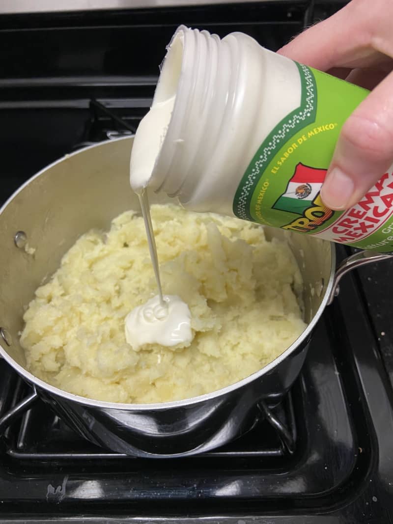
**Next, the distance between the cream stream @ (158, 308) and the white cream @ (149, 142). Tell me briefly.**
About 111mm.

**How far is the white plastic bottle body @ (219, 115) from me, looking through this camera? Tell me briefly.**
It's 252mm away.

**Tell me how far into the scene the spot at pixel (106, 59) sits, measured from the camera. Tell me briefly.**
About 432mm from the camera.

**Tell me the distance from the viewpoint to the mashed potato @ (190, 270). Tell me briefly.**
388mm or so.

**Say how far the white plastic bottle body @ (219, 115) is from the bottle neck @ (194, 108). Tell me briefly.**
Somewhere around 10mm.

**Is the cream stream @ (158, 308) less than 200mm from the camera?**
No.

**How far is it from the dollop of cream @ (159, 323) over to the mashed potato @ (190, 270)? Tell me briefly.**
Around 43mm, point to point.

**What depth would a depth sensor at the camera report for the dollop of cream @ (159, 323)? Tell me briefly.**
Close to 362mm.

